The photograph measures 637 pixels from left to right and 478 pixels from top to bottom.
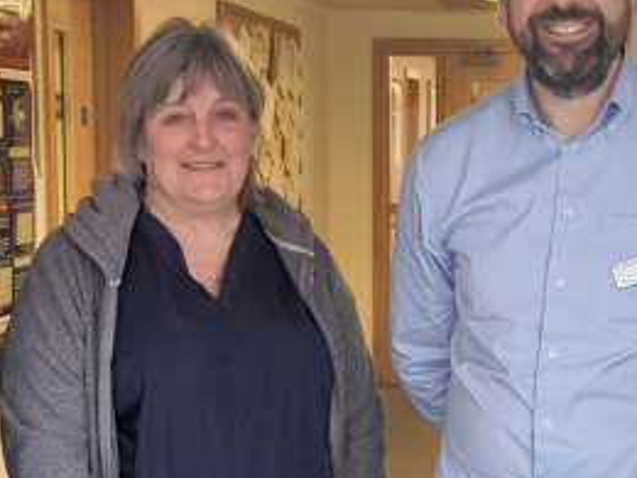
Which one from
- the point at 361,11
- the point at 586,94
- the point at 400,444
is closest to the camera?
the point at 586,94

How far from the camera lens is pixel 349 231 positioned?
32.5 feet

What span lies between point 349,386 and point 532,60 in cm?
61

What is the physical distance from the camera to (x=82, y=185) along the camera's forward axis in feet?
17.6

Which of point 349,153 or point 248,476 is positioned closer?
point 248,476

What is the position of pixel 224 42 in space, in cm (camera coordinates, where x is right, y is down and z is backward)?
(-15, -32, -207)

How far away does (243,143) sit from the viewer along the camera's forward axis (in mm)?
2050

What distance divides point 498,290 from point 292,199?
6842 mm

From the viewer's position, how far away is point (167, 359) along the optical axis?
1.91 metres

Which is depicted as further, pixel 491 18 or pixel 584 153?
pixel 491 18

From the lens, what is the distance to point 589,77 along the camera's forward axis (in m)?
1.85

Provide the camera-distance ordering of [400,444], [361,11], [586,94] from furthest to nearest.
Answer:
[361,11]
[400,444]
[586,94]

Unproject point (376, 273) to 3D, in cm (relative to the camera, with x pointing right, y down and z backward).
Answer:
(45, 27, -990)

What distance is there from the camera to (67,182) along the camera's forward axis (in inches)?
203

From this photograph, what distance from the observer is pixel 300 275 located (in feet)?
6.78

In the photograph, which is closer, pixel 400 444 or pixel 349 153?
pixel 400 444

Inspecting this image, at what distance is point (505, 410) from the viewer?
1.85 metres

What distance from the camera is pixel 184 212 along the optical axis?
2.04 m

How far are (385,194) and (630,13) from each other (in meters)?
7.96

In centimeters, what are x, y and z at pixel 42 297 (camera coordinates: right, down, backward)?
(-42, 9, -193)

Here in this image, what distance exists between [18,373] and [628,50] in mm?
1109

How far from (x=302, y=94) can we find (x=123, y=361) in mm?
7246

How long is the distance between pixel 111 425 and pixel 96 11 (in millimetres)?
3967
